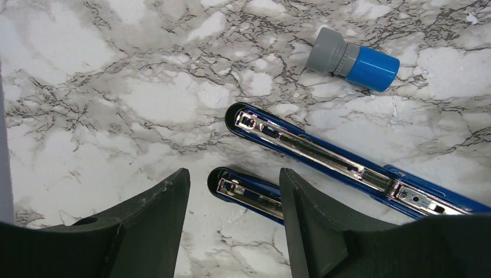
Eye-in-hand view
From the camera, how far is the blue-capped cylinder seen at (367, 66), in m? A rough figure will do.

0.19

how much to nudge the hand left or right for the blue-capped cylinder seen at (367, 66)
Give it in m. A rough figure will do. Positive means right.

+0.10

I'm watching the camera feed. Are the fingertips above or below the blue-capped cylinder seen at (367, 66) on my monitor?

below

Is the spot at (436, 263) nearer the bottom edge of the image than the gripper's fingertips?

yes

